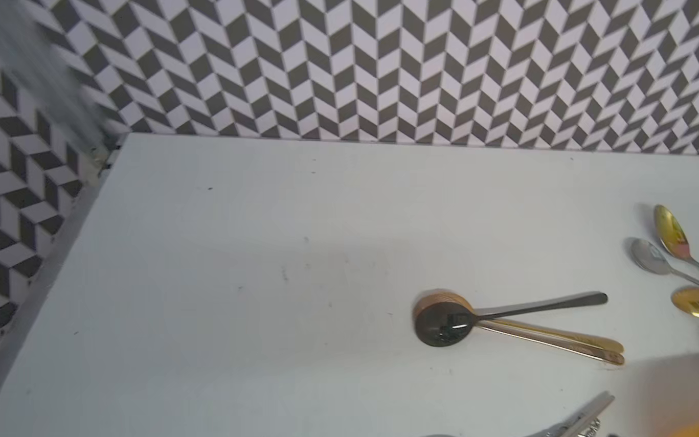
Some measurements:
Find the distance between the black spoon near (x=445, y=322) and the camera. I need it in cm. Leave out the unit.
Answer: 30.7
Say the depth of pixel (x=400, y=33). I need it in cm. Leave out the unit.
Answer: 37.4
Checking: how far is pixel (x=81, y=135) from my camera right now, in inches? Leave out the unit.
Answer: 18.9
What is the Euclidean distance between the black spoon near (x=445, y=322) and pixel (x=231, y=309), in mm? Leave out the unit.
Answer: 203
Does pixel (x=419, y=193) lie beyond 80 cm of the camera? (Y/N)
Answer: N
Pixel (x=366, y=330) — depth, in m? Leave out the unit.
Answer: 0.323
